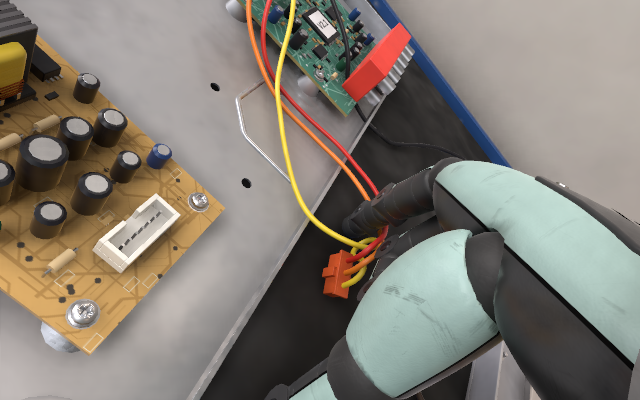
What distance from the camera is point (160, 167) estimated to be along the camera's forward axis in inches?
4.88

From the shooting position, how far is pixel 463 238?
78 mm

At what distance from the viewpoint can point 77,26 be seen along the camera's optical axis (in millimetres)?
142

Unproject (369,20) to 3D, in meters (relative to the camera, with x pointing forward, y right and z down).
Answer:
(0.323, 0.042, -0.152)

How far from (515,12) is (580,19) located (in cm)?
5.4

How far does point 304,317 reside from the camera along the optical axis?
15.3cm

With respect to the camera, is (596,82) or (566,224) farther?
(596,82)

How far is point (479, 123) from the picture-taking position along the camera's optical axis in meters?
0.417

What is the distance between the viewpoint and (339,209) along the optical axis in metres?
0.199

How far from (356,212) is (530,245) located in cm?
11.0

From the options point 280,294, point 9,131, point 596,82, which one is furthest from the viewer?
point 596,82

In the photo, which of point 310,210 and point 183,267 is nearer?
point 183,267

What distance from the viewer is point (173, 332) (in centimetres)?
11.5

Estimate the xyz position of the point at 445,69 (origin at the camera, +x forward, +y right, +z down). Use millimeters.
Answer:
(409, 135, -140)

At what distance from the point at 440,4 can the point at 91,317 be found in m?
0.408

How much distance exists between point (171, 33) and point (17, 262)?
0.400ft

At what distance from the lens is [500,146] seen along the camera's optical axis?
16.47 inches

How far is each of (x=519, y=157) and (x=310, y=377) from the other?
397mm

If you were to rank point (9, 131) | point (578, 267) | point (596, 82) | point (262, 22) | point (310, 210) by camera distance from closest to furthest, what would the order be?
point (578, 267) < point (9, 131) < point (310, 210) < point (262, 22) < point (596, 82)

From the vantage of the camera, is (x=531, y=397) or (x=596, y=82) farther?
(x=596, y=82)

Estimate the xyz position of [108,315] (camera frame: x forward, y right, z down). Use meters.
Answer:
(0.097, -0.054, 0.030)

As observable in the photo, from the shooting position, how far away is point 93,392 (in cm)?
9.6

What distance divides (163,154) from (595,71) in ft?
1.292
